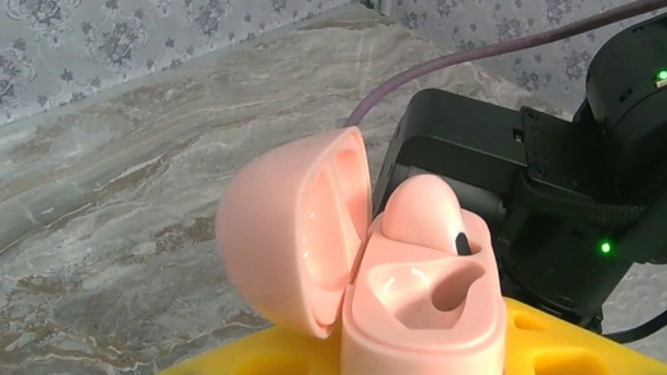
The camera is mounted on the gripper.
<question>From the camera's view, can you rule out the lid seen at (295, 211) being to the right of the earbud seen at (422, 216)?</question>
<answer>Yes.</answer>
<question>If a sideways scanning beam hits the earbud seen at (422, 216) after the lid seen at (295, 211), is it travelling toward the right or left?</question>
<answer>Right.</answer>
